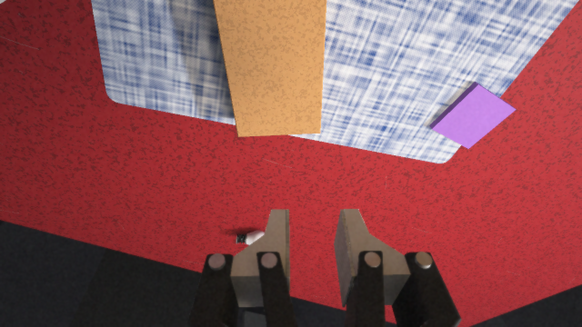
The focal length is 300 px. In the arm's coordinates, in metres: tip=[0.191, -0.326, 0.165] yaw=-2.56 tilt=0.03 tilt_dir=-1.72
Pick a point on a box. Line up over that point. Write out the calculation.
Box: at (274, 64)
Going straight down, the gripper lands at: (297, 79)
Offset right in the image ≈ -0.014 m
Offset up in the image ≈ 0.011 m
Image right, in the arm's axes = (cos(yaw), sin(yaw)) = (cos(-2.56), sin(-2.56)) = (-0.836, -0.549)
Image up, in the arm's axes = (-sin(yaw), cos(yaw)) = (0.549, -0.836)
Move = offset right × image right + offset up × image up = -0.014 × (-0.836, -0.549) + 0.011 × (0.549, -0.836) = (0.018, -0.002) m
New position = tip + move = (0.191, -0.326) + (0.018, -0.002) = (0.209, -0.328) m
Length of the move = √(0.018² + (-0.002)²) = 0.018 m
Lined up before moving (within 0.02 m)? 0.018 < 0.02, so yes
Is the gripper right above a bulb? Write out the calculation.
Bulb: at (249, 237)
Going straight down, the gripper lands at: (297, 79)
Offset right in the image ≈ -0.048 m
Offset up in the image ≈ -0.203 m
Image right, in the arm's axes = (cos(yaw), sin(yaw)) = (cos(-2.56), sin(-2.56)) = (-0.836, -0.549)
Image up, in the arm's axes = (-sin(yaw), cos(yaw)) = (0.549, -0.836)
Move = offset right × image right + offset up × image up = -0.048 × (-0.836, -0.549) + (-0.203) × (0.549, -0.836) = (-0.071, 0.196) m
New position = tip + move = (0.191, -0.326) + (-0.071, 0.196) = (0.120, -0.130) m
Length of the move = √((-0.071)² + 0.196²) = 0.208 m
Lined up (within 0.02 m)? 0.208 ≥ 0.02, so no
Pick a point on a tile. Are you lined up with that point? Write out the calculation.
Tile: at (472, 115)
Going straight down, the gripper lands at: (297, 79)
Offset right in the image ≈ 0.150 m
Offset up in the image ≈ -0.043 m
Image right, in the arm's axes = (cos(yaw), sin(yaw)) = (cos(-2.56), sin(-2.56)) = (-0.836, -0.549)
Image up, in the arm's axes = (-sin(yaw), cos(yaw)) = (0.549, -0.836)
Move = offset right × image right + offset up × image up = 0.150 × (-0.836, -0.549) + (-0.043) × (0.549, -0.836) = (-0.149, -0.046) m
New position = tip + move = (0.191, -0.326) + (-0.149, -0.046) = (0.042, -0.372) m
Length of the move = √((-0.149)² + (-0.046)²) = 0.156 m
Lined up (within 0.02 m)? 0.156 ≥ 0.02, so no
